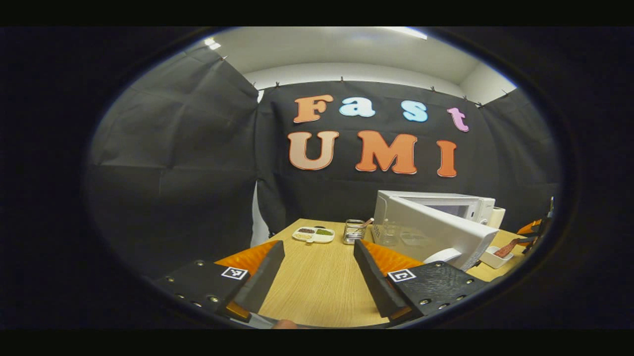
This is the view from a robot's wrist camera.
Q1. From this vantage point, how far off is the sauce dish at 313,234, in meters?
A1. 0.618 meters

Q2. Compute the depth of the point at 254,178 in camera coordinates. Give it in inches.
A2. 43.3 inches

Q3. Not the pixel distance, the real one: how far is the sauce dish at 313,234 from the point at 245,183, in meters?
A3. 0.663 meters

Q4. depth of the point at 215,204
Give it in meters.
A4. 0.756 meters

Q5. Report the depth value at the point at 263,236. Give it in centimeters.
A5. 111.1 centimeters

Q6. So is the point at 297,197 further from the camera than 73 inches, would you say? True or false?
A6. false

